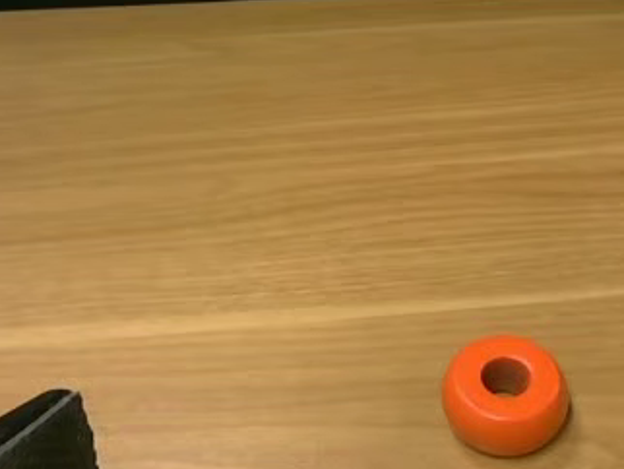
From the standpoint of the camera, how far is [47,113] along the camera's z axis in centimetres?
47.1

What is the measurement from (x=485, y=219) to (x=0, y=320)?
211 mm

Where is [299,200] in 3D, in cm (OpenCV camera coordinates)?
(-0.5, -1.7, 38.1)

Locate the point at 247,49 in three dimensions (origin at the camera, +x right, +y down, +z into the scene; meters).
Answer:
(-0.044, -0.126, 0.522)

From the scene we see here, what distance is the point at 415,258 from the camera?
33.9 centimetres

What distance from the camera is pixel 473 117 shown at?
1.405 ft

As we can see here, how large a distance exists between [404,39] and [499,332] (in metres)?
0.279

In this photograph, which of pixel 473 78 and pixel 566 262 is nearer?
pixel 566 262

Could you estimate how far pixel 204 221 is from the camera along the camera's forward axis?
375 mm

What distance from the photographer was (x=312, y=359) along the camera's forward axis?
30.0 cm

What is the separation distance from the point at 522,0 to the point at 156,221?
1.124 feet

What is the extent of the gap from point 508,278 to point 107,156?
229mm

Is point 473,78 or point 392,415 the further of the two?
point 473,78

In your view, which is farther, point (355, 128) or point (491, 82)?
point (491, 82)

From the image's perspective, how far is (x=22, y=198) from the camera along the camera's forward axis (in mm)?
404

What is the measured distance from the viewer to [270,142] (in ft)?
1.397

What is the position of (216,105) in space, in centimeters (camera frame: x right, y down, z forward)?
(-5.6, -7.7, 46.3)

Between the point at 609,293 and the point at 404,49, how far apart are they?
256 mm

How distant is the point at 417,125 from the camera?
16.84 inches

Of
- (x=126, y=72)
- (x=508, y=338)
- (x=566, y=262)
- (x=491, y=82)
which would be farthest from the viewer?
(x=126, y=72)

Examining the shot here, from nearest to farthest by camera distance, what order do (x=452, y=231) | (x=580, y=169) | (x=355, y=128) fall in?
(x=452, y=231) < (x=580, y=169) < (x=355, y=128)

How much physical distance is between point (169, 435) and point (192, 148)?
187mm

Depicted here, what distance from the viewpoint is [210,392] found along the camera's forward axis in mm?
294
